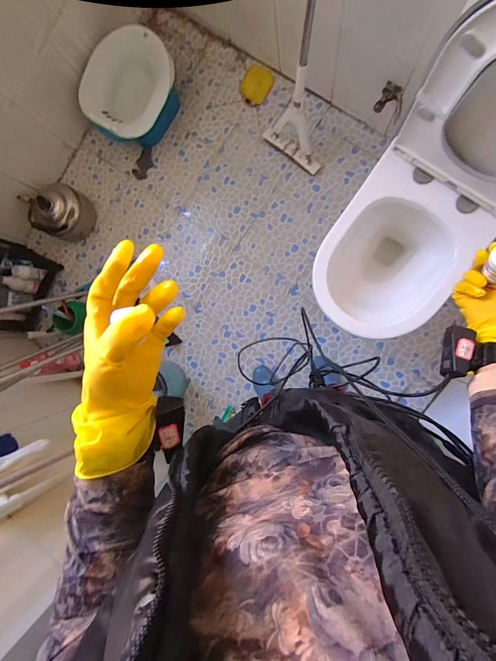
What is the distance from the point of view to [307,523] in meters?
0.207

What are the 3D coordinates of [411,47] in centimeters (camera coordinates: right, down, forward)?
(42.3, -73.3, 79.5)

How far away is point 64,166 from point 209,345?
3.243 ft

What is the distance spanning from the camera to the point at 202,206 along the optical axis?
128.7cm

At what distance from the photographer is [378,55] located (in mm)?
878

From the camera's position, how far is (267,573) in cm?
17.8

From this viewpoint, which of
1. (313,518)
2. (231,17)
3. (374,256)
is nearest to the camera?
(313,518)

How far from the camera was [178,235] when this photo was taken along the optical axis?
1310mm

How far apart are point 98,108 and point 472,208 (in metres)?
1.282

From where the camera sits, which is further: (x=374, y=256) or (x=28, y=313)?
(x=28, y=313)

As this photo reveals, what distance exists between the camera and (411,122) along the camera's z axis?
2.228 ft

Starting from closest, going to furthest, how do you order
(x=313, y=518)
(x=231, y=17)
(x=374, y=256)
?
(x=313, y=518), (x=374, y=256), (x=231, y=17)

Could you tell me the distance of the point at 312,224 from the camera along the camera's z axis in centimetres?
120.5

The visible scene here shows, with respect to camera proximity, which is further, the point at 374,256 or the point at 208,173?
the point at 208,173

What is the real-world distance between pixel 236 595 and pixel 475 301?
1.540 ft

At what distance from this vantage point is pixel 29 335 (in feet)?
4.062

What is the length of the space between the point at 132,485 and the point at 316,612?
0.207 m

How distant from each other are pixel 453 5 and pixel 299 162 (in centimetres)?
58.2

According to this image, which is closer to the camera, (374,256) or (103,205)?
(374,256)

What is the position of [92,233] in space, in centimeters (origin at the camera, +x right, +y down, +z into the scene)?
(-68.8, -42.8, 135.6)

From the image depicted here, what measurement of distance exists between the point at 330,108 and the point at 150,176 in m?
0.765

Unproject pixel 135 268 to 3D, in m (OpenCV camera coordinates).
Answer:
(-0.111, -0.062, 0.304)

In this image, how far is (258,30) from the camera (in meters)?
1.086
